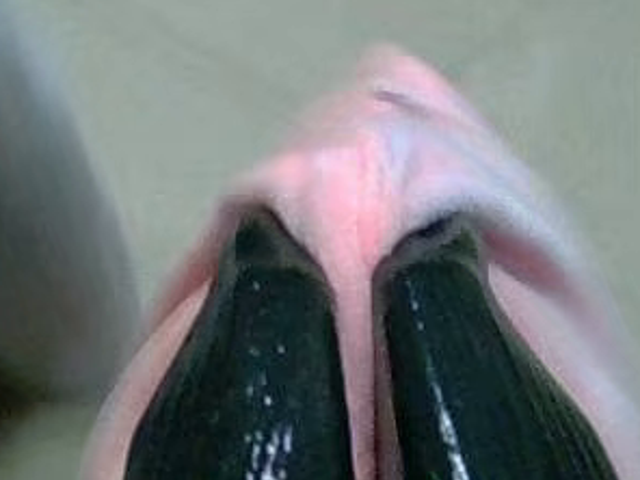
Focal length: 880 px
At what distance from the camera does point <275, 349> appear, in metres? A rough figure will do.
0.07 m

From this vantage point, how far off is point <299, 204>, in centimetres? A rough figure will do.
9 cm

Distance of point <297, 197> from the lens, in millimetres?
95 mm

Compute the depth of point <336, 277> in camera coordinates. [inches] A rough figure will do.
3 in

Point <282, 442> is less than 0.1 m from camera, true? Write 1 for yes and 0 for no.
1

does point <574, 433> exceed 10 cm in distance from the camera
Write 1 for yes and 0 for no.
0

